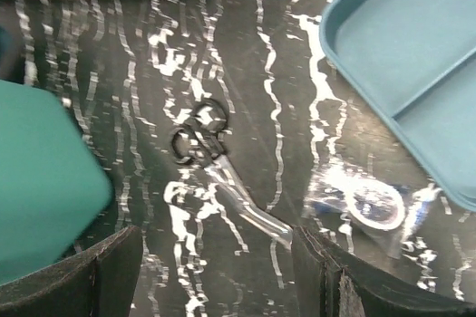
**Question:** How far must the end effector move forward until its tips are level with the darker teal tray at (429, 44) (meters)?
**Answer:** 0.12 meters from the fingertips.

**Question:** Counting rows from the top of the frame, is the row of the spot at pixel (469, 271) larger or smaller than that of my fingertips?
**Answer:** The row number is larger for the spot at pixel (469, 271).

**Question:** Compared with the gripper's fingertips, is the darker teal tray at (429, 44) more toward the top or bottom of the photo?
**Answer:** The darker teal tray at (429, 44) is closer to the top edge than the gripper's fingertips.

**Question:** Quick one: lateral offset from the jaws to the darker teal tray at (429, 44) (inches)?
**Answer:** It's 5 inches to the right.

